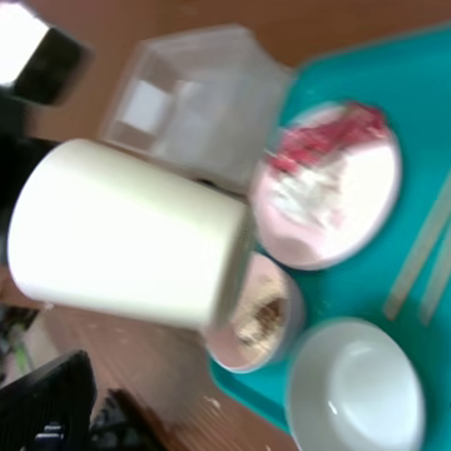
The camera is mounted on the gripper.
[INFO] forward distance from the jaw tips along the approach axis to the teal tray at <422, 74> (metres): 0.369
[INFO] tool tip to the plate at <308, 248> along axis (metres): 0.311
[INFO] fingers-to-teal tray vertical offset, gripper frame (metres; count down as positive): -0.039
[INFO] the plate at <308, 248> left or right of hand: right
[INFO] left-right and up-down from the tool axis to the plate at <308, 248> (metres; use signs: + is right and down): (0.035, 0.132)
